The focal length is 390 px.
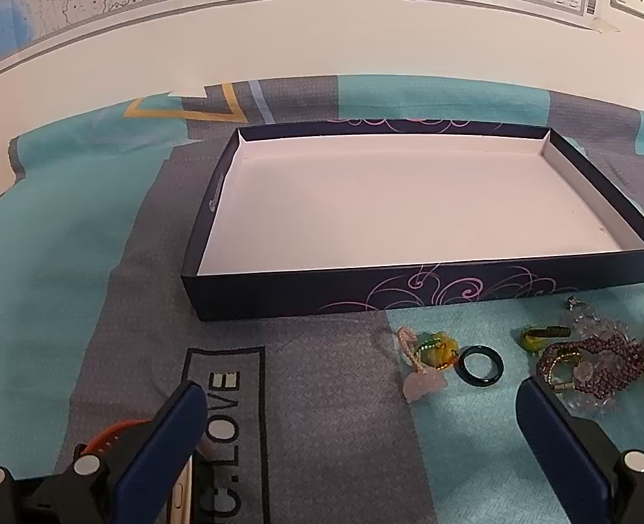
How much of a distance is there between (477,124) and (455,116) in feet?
0.274

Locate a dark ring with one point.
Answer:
(478,366)

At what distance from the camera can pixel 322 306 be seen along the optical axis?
7.53 inches

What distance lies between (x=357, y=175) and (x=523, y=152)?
173 mm

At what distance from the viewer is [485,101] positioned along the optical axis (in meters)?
0.378

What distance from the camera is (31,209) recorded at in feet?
1.005

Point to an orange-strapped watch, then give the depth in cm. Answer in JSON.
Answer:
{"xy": [181, 514], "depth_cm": 11.7}

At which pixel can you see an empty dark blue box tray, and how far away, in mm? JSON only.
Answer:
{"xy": [419, 292], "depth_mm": 187}

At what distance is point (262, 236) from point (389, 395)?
0.430 ft

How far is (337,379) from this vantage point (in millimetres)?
168

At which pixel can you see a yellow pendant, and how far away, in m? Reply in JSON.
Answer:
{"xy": [429, 358], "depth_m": 0.162}

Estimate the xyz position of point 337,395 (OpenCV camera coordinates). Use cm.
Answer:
(0.6, 5.8, 16.3)

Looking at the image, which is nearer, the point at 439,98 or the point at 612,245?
the point at 612,245

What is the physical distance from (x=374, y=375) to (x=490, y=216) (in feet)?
0.500

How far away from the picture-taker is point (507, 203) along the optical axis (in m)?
0.265

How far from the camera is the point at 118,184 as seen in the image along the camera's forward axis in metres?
0.322

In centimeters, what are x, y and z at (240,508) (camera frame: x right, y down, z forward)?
(-3.4, 9.4, 12.4)

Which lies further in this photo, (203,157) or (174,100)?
(174,100)

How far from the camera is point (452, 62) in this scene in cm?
37.0

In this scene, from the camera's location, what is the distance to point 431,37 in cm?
35.3

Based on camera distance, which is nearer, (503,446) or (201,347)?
(503,446)
